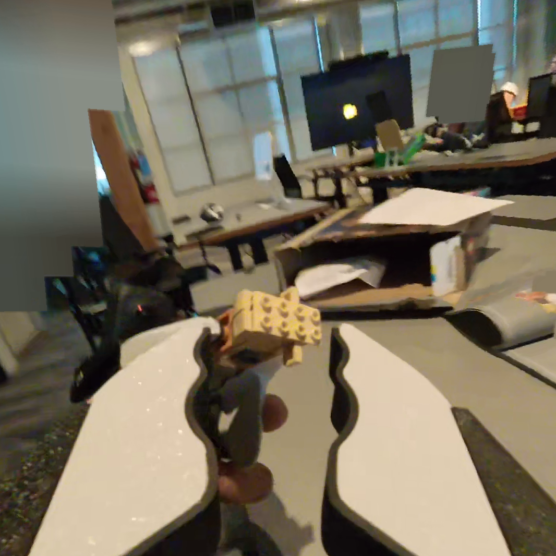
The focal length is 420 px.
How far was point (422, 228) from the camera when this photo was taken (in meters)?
0.544

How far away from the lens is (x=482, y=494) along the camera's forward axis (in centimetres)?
6.8

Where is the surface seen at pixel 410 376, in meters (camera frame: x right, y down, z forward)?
(0.033, 0.026, 0.101)

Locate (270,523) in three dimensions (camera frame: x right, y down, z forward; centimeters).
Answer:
(-0.4, 15.3, 23.4)

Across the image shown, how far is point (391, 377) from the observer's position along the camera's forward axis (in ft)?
0.328

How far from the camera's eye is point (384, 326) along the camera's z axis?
482 mm

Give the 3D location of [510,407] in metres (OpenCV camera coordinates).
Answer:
(0.170, 0.098, 0.295)

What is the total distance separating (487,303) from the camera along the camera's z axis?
0.392 meters

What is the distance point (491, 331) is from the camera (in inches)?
15.97

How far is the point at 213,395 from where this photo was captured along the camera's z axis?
0.718 ft

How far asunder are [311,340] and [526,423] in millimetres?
206

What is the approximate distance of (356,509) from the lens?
0.210 ft

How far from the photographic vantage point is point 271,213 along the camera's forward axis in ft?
7.410
